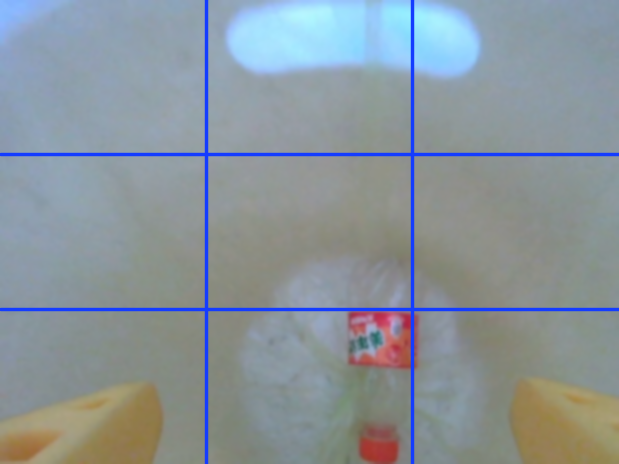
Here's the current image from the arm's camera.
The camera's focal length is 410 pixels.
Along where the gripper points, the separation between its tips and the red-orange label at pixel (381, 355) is eighteen centimetres.
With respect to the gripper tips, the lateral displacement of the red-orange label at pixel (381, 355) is four centimetres to the right.
